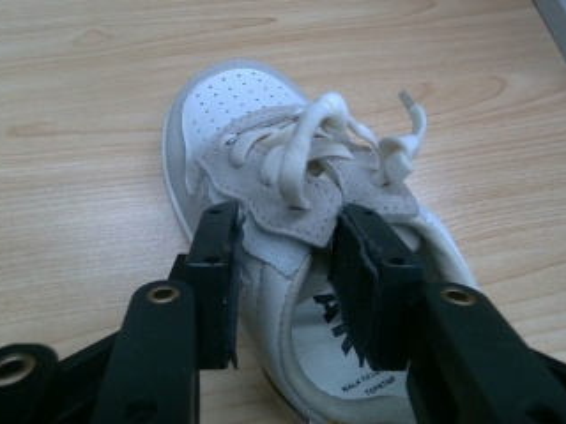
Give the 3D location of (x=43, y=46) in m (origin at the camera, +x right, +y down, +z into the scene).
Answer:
(-0.131, -0.091, 0.198)

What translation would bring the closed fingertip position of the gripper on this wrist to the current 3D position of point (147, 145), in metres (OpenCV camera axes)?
(-0.064, -0.039, 0.065)

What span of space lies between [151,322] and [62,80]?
0.180 meters

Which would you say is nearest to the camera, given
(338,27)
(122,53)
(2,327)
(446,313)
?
(446,313)

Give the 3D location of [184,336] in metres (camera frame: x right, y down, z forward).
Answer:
(-0.016, 0.020, 0.059)

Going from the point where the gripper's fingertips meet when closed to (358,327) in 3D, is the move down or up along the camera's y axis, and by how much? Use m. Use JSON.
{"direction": "down", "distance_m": 0.017}

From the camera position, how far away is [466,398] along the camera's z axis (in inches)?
2.23

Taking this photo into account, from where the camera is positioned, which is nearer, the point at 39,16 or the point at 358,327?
the point at 358,327

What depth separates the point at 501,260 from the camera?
0.175 m

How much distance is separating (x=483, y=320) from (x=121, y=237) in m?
0.139

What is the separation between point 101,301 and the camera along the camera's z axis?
14.9 centimetres

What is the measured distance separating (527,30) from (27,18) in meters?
0.288

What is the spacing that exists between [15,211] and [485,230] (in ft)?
0.690

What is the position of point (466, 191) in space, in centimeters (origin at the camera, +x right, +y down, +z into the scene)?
(8.5, -1.0, 18.7)

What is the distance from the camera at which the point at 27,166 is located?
0.554ft

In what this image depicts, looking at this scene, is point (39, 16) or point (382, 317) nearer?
point (382, 317)

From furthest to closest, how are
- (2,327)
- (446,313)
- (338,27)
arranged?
1. (338,27)
2. (2,327)
3. (446,313)

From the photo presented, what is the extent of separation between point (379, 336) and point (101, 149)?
154mm

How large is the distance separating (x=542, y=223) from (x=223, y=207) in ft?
0.526

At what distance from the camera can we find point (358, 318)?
84mm

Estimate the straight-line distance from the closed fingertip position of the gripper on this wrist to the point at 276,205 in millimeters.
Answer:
22

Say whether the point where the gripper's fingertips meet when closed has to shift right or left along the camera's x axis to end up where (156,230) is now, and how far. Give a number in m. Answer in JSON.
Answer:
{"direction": "left", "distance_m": 0.055}

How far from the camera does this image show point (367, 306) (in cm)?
8.0

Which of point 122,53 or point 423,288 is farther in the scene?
point 122,53

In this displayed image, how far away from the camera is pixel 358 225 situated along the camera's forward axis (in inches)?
3.44

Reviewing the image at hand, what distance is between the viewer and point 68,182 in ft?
0.551

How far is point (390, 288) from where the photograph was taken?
7.6cm
